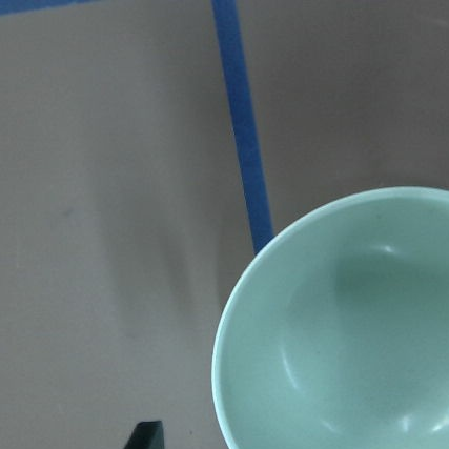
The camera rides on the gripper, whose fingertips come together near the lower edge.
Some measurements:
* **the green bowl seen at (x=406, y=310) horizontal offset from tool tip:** right by 5 centimetres
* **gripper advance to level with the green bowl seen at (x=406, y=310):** 6 centimetres
